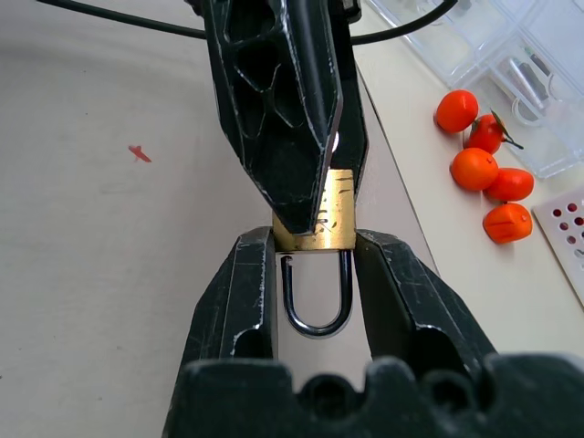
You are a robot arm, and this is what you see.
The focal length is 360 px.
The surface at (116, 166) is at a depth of 215 mm.
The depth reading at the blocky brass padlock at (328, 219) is 95 mm.
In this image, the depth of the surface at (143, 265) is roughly 200 mm.
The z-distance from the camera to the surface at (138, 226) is 207 mm.
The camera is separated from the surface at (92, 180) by 206 mm.
